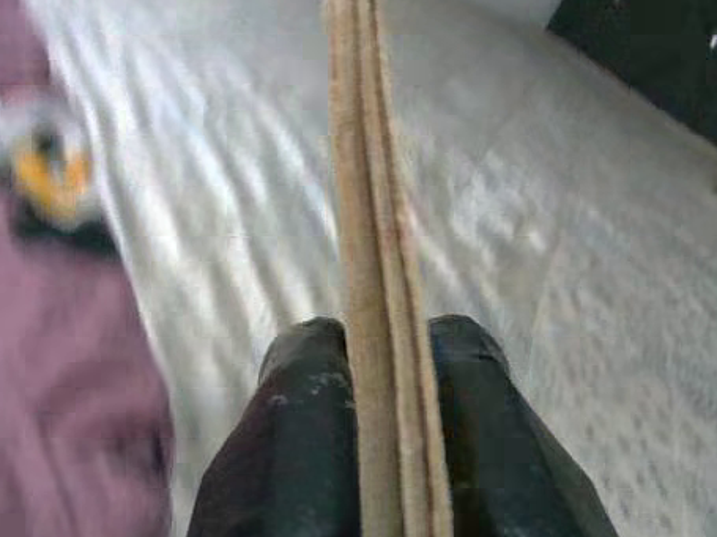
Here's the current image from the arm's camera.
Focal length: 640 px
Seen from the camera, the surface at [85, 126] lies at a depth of 0.433 metres.
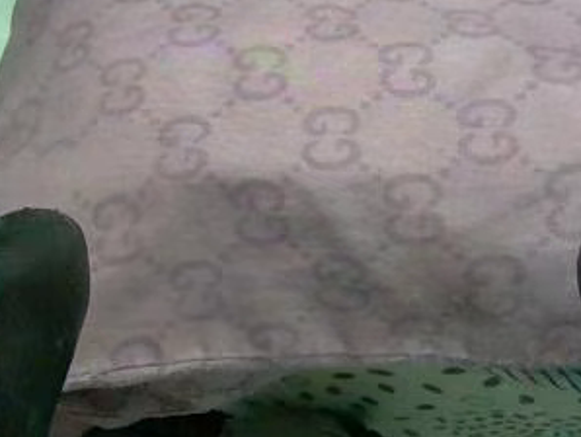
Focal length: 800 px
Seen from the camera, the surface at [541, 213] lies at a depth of 0.169 metres.
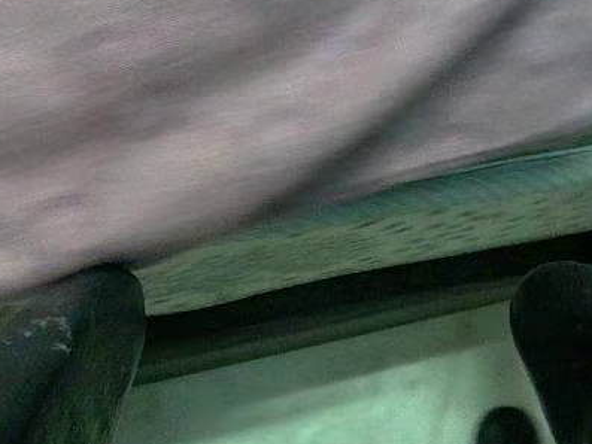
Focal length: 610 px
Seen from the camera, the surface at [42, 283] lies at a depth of 0.089 metres.
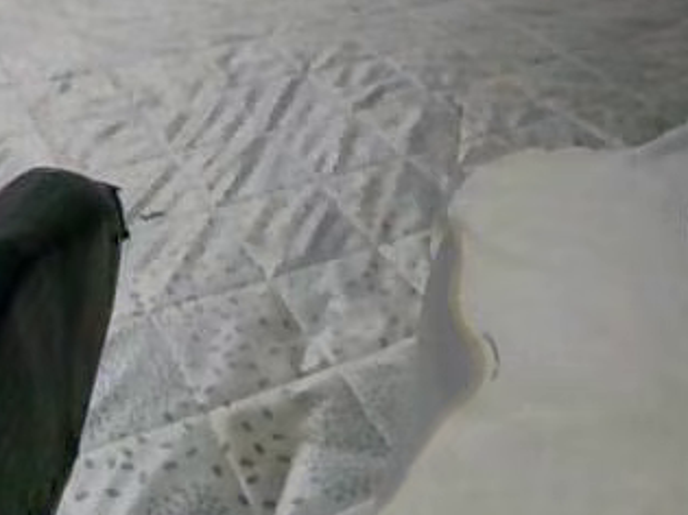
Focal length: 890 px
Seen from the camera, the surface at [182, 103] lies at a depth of 0.891 metres.
